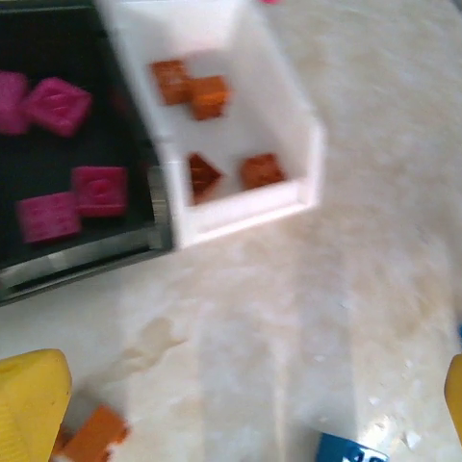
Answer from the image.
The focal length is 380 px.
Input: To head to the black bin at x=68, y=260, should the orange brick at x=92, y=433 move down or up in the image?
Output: up
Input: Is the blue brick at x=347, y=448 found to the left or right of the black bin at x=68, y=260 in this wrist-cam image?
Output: right
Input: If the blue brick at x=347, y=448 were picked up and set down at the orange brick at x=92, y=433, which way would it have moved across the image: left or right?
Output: left
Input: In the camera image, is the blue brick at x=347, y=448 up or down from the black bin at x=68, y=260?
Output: down
